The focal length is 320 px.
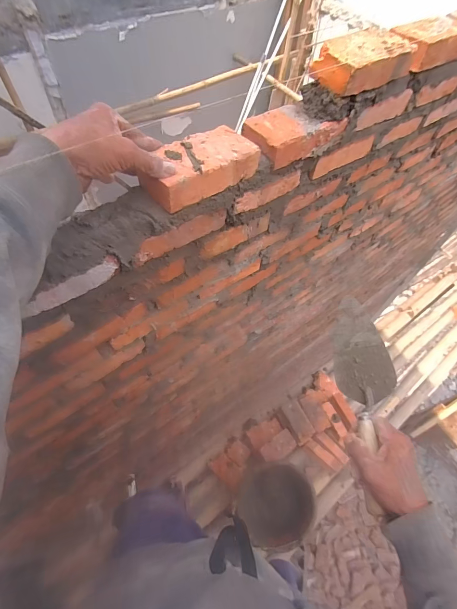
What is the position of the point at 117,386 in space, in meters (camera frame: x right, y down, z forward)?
(-0.223, 0.164, 0.648)

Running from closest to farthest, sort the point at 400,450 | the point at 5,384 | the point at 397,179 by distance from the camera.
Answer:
the point at 5,384
the point at 400,450
the point at 397,179

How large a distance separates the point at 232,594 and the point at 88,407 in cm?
44.0

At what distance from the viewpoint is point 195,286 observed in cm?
56.8

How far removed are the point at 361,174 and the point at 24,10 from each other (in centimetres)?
238.8

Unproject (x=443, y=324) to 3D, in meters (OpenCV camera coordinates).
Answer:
(1.090, 0.101, 1.629)

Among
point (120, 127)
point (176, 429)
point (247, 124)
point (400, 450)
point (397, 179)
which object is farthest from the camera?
point (176, 429)

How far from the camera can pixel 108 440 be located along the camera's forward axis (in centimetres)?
83.6

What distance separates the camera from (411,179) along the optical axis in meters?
0.847

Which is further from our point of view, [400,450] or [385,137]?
[385,137]

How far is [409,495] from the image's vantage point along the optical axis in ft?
1.268

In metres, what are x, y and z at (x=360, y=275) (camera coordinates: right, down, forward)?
(0.533, -0.116, 1.299)

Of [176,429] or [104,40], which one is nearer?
[176,429]

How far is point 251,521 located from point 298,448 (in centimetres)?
31.8

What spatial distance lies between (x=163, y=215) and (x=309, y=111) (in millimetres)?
281

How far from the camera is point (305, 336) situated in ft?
4.677

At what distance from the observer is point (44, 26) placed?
1972 mm

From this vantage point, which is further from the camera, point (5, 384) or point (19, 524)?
point (19, 524)

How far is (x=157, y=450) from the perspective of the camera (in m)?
1.248

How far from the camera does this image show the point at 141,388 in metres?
0.732

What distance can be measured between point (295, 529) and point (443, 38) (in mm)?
1470

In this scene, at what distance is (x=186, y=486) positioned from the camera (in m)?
1.249

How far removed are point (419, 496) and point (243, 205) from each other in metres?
0.446
